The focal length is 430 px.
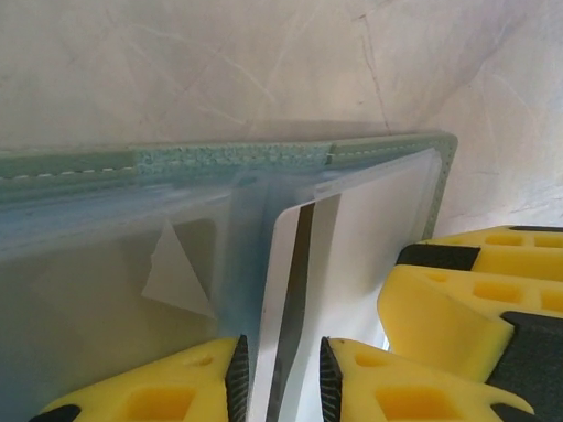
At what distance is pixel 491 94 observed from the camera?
0.456ft

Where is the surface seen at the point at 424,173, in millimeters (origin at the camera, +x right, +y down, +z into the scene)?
(43, -11, 129)

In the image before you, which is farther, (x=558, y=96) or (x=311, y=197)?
(x=558, y=96)

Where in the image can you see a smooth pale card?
(359, 228)

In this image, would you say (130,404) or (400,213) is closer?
(130,404)

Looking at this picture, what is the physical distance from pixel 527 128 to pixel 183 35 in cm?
15.0

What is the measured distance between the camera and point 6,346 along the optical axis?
0.07 meters

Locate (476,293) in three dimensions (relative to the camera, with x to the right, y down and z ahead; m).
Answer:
(0.045, 0.019, 0.099)

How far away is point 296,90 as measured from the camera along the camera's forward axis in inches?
3.46

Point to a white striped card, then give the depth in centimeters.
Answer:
[293, 294], 10.6 centimeters

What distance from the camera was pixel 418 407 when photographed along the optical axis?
2.80 inches

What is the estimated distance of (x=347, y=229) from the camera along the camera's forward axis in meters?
0.11

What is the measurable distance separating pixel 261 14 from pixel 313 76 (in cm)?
1.8

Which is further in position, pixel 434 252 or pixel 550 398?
pixel 434 252

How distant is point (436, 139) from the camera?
128mm

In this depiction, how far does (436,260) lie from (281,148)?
6.6 cm

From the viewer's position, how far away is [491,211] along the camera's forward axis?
0.590 feet

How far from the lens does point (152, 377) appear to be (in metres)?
0.07

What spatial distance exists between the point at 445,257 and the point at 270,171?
0.219ft
